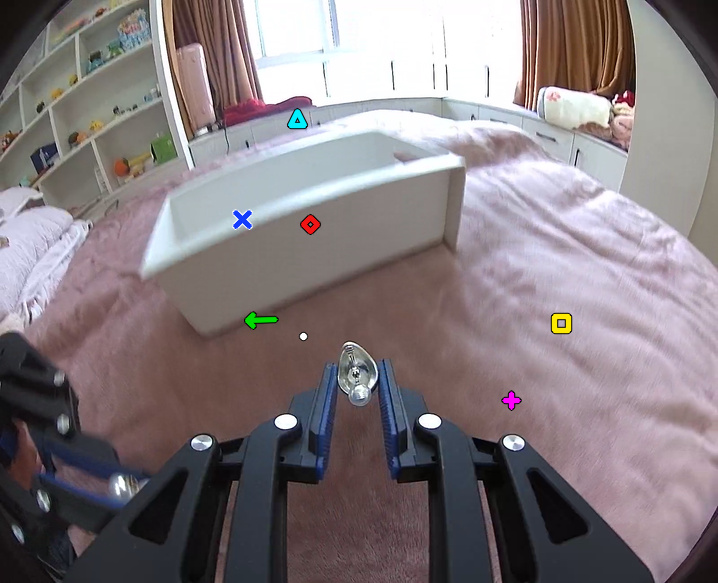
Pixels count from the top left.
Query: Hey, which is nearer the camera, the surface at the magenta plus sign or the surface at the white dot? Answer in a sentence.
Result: Looking at the surface at the magenta plus sign and the surface at the white dot, what sits nearer the lens is the surface at the magenta plus sign.
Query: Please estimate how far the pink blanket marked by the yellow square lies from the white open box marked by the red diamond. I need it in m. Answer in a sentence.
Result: The direct distance between the pink blanket marked by the yellow square and the white open box marked by the red diamond works out to 0.242 metres.
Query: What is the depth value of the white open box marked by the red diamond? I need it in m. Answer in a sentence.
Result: The white open box marked by the red diamond is at a depth of 0.207 metres.
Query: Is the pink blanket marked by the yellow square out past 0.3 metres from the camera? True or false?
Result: False
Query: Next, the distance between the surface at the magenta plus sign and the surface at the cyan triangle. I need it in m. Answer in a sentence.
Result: A string stretched from the surface at the magenta plus sign to the surface at the cyan triangle would measure 1.659 metres.
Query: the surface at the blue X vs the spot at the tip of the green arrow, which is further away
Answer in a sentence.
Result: In this photo, of the surface at the blue X and the spot at the tip of the green arrow, the more distant one is the spot at the tip of the green arrow.
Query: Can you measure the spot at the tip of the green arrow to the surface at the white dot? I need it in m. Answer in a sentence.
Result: As the crow flies, the spot at the tip of the green arrow to the surface at the white dot is 0.061 metres.
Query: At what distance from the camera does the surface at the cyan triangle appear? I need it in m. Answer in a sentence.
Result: The surface at the cyan triangle is at a depth of 1.312 metres.
